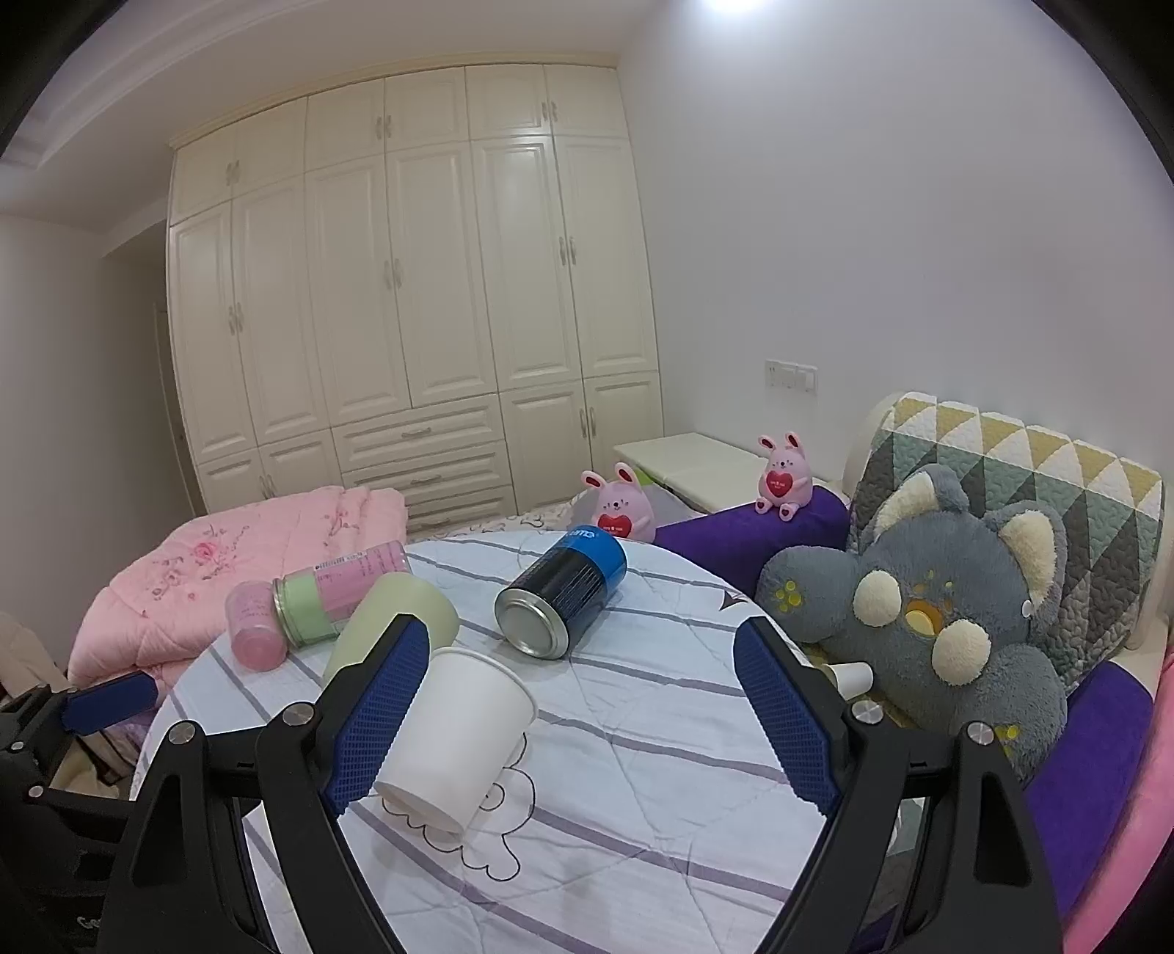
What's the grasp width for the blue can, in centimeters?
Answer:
6.0 centimetres
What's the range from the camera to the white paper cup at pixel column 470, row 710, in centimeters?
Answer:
21.0 centimetres
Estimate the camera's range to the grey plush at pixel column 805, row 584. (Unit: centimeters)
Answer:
69.0 centimetres
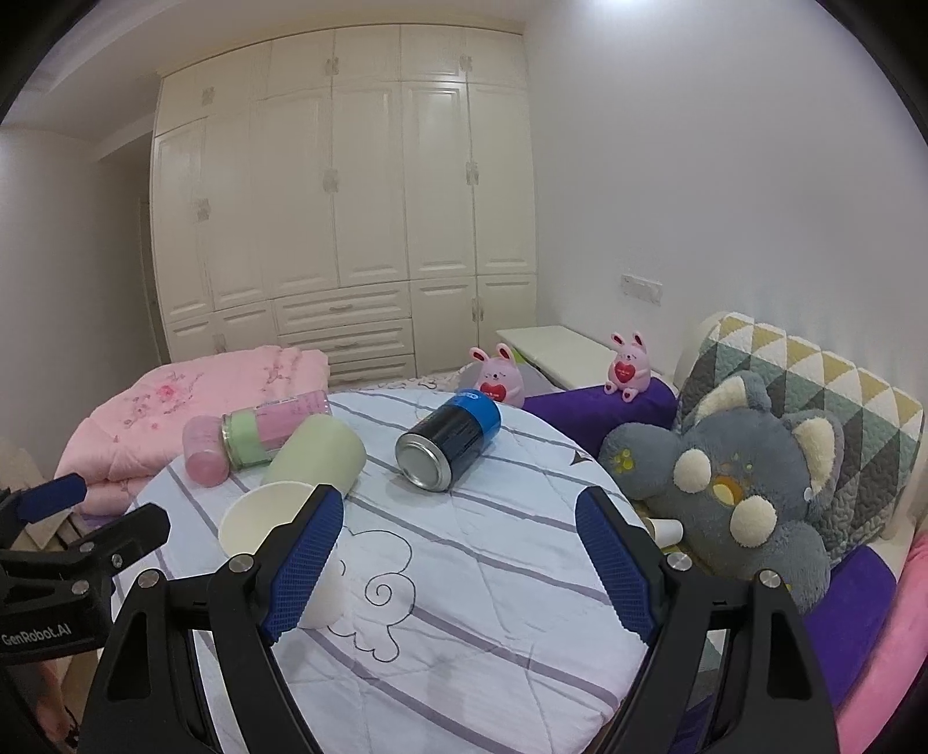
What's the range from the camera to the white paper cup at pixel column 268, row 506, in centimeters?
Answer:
20.2 centimetres
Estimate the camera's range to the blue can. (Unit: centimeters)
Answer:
31.0 centimetres
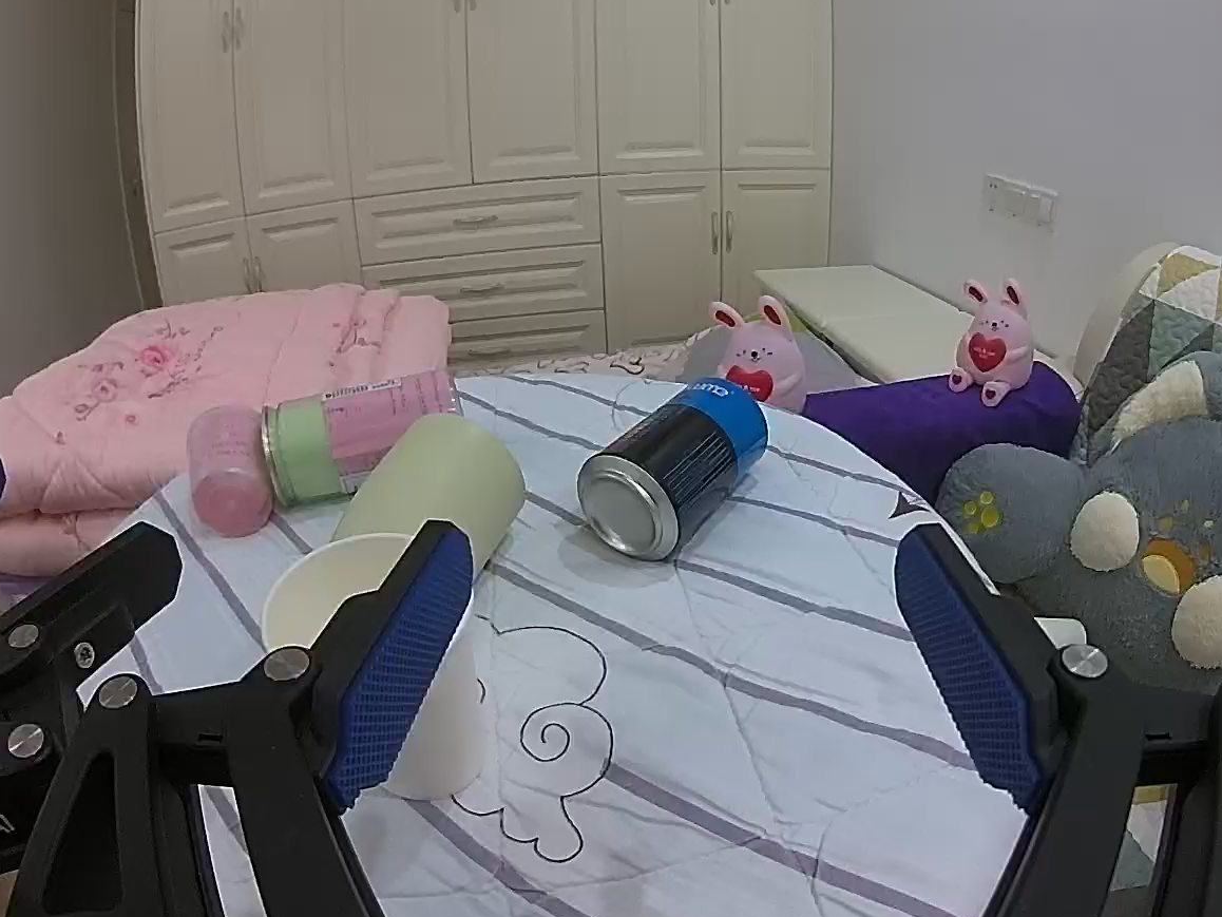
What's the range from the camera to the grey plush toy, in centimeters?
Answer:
47.6 centimetres
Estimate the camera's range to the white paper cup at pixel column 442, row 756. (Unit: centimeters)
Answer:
18.5 centimetres
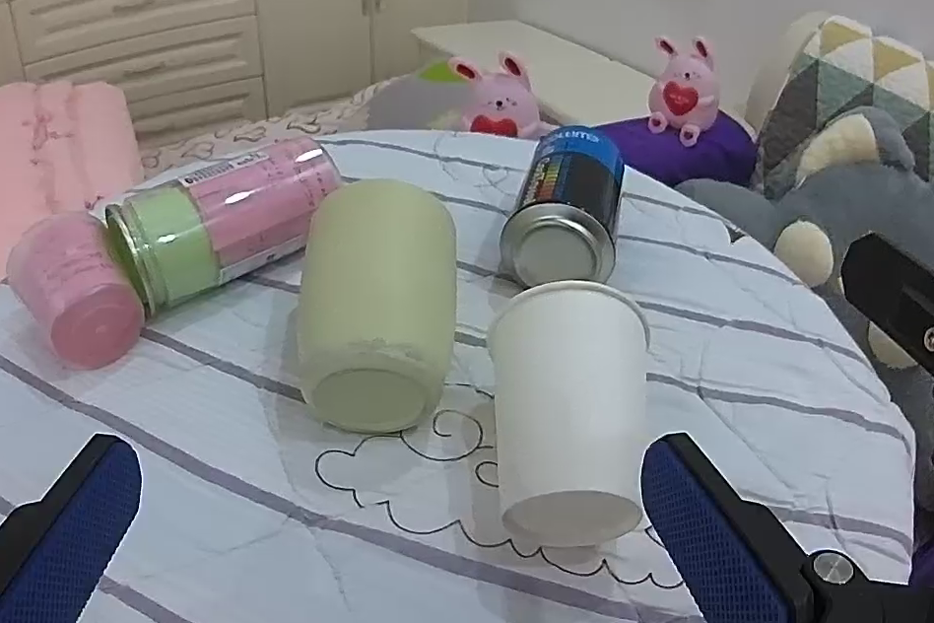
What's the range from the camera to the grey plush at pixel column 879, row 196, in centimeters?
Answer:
59.7 centimetres
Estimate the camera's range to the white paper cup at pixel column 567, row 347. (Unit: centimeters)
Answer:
21.6 centimetres
